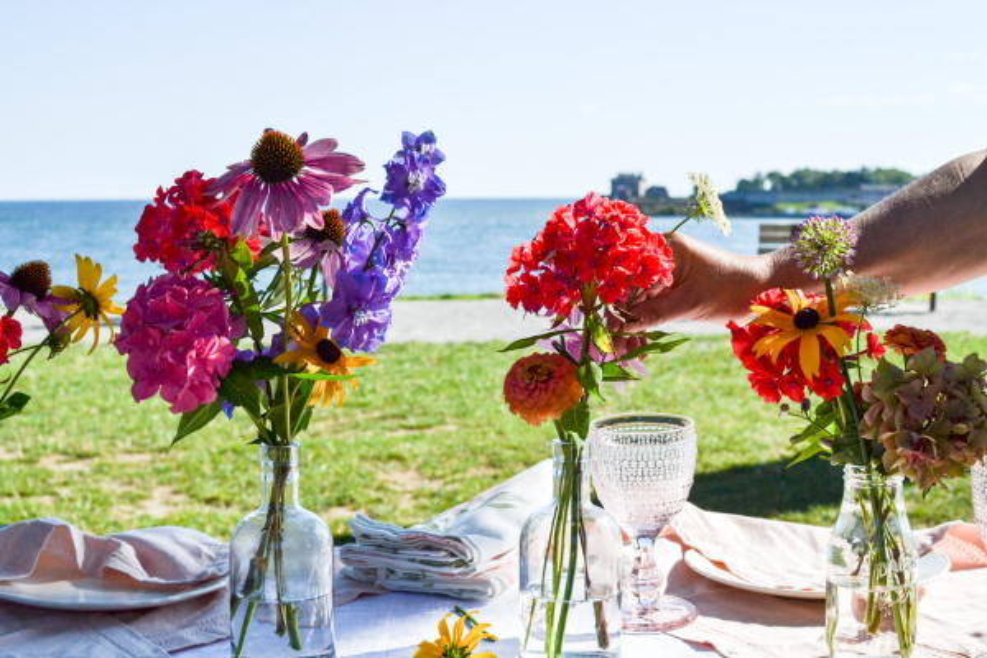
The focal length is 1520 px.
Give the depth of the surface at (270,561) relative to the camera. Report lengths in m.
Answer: 1.13
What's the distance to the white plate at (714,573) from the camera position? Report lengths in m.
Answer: 1.38
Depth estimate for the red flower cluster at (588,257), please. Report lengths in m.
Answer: 1.10
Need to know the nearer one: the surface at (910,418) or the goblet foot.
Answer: surface at (910,418)
